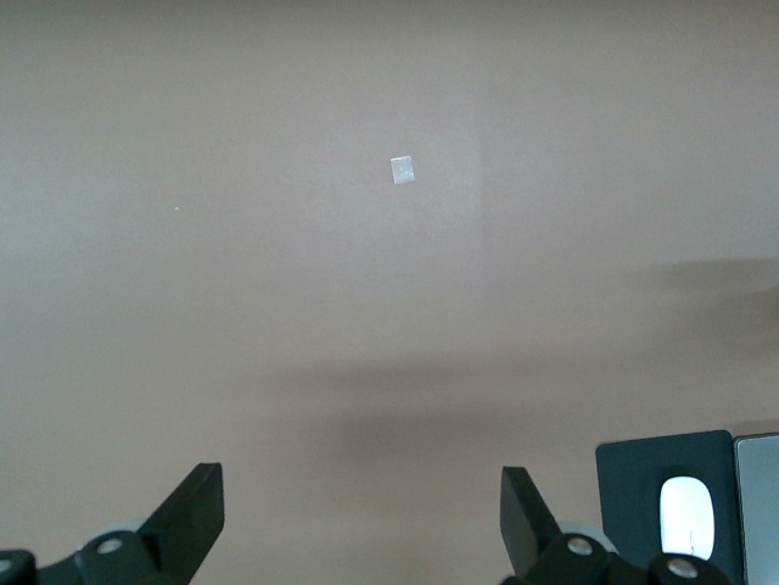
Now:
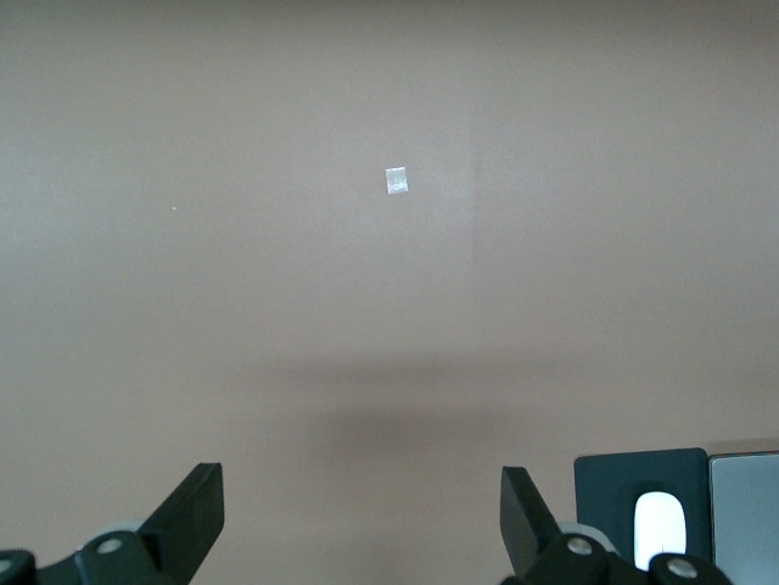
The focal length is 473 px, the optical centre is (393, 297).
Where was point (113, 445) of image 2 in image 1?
[125, 452]
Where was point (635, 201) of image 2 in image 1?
[647, 180]
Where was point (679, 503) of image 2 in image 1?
[705, 487]
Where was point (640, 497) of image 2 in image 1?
[665, 483]
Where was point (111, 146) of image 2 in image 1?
[109, 148]
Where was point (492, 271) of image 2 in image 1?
[503, 258]
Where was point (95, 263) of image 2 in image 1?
[98, 268]
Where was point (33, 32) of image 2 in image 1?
[25, 34]
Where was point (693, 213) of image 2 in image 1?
[707, 190]
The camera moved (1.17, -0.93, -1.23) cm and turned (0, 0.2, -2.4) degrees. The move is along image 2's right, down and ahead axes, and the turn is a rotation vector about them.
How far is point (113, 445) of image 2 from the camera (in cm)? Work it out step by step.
Match in image 1: (125, 452)
Lens distortion: small
Without the rotation = (125, 452) rotated by (0, -0.2, 2.4) degrees = (117, 441)
Disparity in x = 117 − 113 = 4 px, too small to triangulate
Estimated depth ≈ 62.1 cm
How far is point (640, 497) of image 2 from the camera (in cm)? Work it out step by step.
Match in image 1: (665, 483)
Lens distortion: small
Without the rotation = (665, 483) rotated by (0, -0.2, 2.4) degrees = (655, 494)
Disparity in x = 655 − 640 = 15 px
Pixels from centre = 655 − 393 = 262 px
Depth = (focal length × move right − pixels from centre × move ahead) / disparity = (473 × 1.17 − 262 × (-1.23)) / 15 = (553.41 − (-322.26)) / 15 = 875.67 / 15 = 58.4 cm
